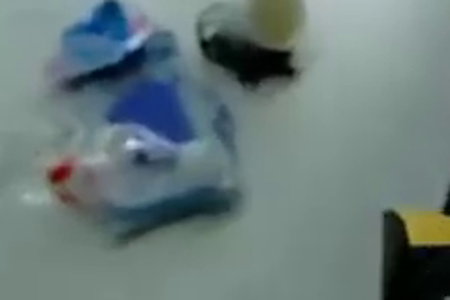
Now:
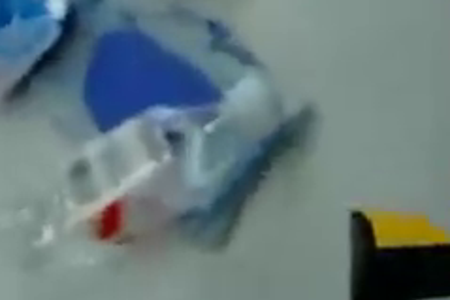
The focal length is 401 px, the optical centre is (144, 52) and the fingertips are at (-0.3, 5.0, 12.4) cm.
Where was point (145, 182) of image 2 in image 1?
[97, 166]
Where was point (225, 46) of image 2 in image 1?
[220, 127]
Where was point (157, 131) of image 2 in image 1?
[128, 141]
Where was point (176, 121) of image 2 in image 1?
[143, 141]
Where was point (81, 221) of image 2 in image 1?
[45, 164]
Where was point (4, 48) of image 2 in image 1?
[81, 48]
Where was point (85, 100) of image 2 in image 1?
[109, 113]
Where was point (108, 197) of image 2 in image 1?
[68, 157]
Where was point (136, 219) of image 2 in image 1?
[77, 185]
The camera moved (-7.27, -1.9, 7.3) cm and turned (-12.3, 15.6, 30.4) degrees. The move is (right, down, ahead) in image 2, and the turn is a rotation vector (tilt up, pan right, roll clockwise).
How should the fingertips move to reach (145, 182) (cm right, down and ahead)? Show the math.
Match in image 1: (97, 166)
Lens distortion: small
Without the rotation = (97, 166) rotated by (12.3, -15.6, -30.4) degrees = (34, 120)
Shift in x = 34 - 145 = -111 px
Pixels from centre = 34 - 144 = -110 px
Depth = (focal length · move right - pixels from centre · move ahead) / shift = (401 · (-7.27) - (-110) · 7.3) / (-111) = (-2915.27 - (-803)) / (-111) = -2112.27 / (-111) = 19.0 cm
Right of the camera ≈ 0.0 cm
Down from the camera ≈ 6.4 cm
From the fingertips = (right, down, depth) - fingertips = (0.0, 6.4, 19.0) - (-0.3, 5.0, 12.4) = (0.3, 1.4, 6.6) cm
Between the fingers? no
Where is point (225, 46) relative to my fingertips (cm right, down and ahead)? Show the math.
Match in image 1: (220, 127)
Lens distortion: small
Without the rotation = (220, 127) rotated by (12.3, -15.6, -30.4) degrees = (119, 24)
Shift in x = 119 - 225 = -106 px
Pixels from centre = 119 - 144 = -25 px
Depth = (focal length · move right - pixels from centre · move ahead) / shift = (401 · (-7.27) - (-25) · 7.3) / (-106) = (-2915.27 - (-182.5)) / (-106) = -2732.77 / (-106) = 25.8 cm
Right of the camera = (x - centre x) · depth / focal length = (225 - 144) · 25.8 / 401 = 5.2 cm
Down from the camera = (y - centre y) · depth / focal length = (46 - 52) · 25.8 / 401 = -0.4 cm
From the fingertips = (right, down, depth) - fingertips = (5.2, -0.4, 25.8) - (-0.3, 5.0, 12.4) = (5.5, -5.4, 13.4) cm
Between the fingers? no
